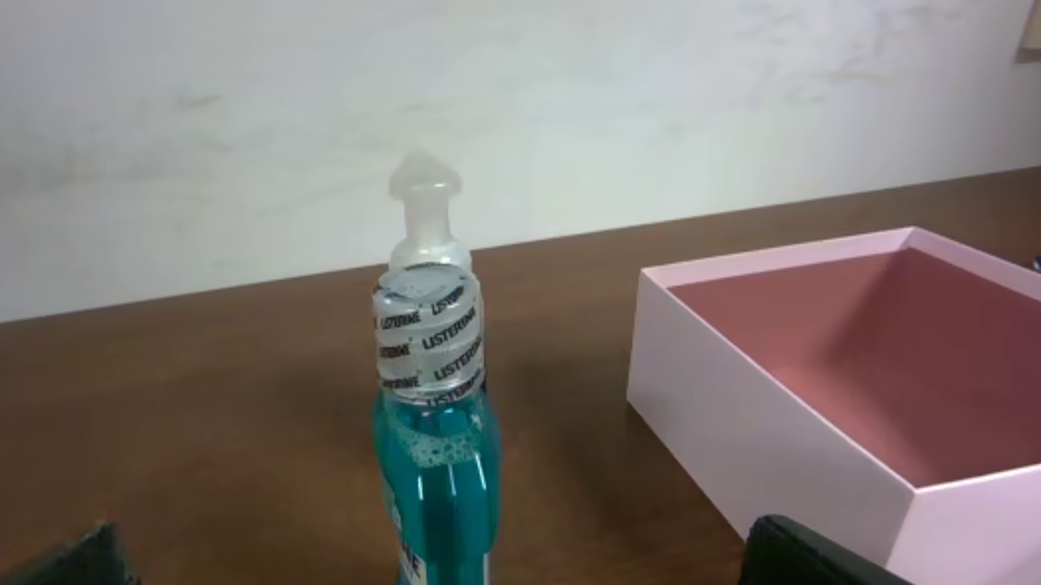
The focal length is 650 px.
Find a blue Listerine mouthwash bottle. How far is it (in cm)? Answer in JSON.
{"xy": [435, 427], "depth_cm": 18.7}
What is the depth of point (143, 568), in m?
0.320
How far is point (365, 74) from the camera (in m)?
0.557
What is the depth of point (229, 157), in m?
0.561
